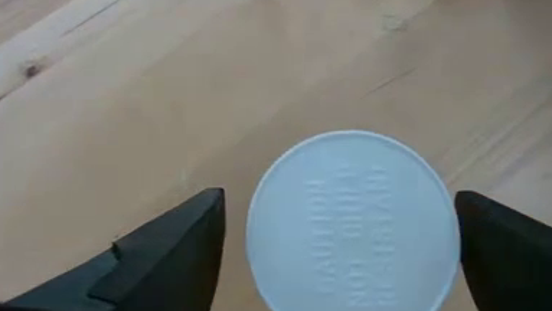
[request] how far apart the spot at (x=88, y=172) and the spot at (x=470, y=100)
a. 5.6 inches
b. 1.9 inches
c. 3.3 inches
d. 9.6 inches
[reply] a
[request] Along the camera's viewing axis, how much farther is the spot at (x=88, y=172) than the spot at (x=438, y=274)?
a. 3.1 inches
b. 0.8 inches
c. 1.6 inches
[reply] a
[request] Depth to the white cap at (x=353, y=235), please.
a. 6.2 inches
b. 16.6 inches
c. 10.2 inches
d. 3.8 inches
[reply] d
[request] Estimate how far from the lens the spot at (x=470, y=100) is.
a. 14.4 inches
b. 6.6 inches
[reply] b
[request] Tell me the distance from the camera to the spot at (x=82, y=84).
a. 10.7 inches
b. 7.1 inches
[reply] b
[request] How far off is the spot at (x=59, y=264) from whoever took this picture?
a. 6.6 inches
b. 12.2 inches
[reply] a
